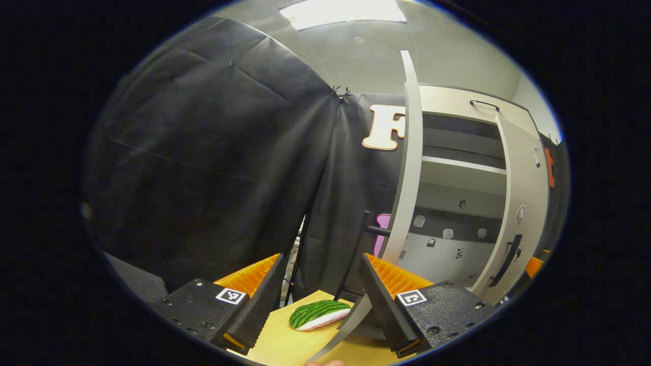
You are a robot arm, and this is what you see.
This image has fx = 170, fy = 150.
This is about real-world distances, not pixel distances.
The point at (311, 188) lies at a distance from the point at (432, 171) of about four hundred ninety-six millimetres.
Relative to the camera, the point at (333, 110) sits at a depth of eight hundred fifty-two millimetres.
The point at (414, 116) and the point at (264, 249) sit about five hundred ninety-seven millimetres from each other.
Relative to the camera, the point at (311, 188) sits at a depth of seven hundred nineteen millimetres.
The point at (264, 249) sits five hundred fifteen millimetres from the camera.
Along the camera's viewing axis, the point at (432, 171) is four hundred twenty millimetres out.
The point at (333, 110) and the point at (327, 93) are one hundred twenty-five millimetres apart.
